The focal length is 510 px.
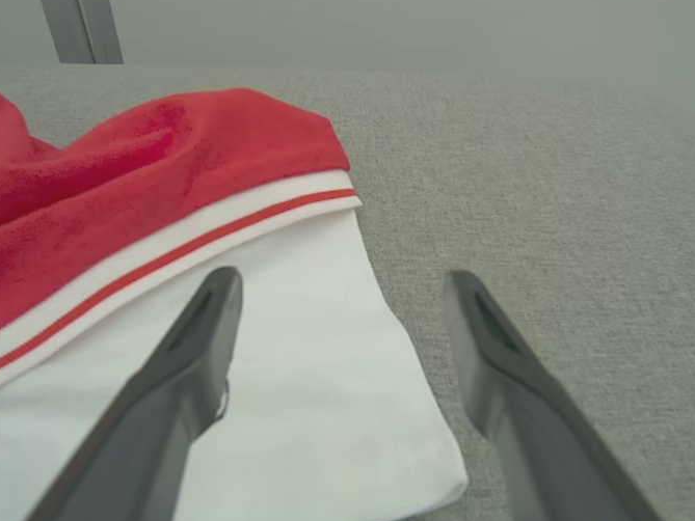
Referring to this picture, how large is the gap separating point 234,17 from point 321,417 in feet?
1.820

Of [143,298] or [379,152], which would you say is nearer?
[143,298]

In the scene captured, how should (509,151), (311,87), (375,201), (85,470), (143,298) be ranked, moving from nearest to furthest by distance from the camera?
(85,470)
(143,298)
(375,201)
(509,151)
(311,87)

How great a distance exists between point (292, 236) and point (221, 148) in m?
0.042

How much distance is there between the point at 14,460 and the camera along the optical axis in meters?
0.125

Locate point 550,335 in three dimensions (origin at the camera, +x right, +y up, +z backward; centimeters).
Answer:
(6.9, -2.6, -18.0)

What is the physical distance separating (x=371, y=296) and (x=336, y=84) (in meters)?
0.187

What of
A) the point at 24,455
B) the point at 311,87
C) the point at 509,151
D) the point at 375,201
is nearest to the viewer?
the point at 24,455

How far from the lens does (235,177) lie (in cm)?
17.3

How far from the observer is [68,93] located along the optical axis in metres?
0.279

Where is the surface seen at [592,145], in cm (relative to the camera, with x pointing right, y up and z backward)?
(13.4, 6.3, -28.4)

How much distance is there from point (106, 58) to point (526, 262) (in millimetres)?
585

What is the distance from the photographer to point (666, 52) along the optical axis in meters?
0.664

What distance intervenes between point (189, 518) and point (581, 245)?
0.178 metres

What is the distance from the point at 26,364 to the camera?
13.6 cm

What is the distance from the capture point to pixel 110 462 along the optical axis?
0.211ft

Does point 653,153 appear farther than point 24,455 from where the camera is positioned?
Yes

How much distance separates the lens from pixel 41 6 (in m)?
0.545

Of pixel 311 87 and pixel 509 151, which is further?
pixel 311 87

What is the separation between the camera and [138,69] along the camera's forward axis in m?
0.323

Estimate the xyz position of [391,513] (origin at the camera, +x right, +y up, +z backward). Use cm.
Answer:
(1.1, -6.4, -13.3)

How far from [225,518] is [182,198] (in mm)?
95

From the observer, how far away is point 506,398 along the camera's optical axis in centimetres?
7.9
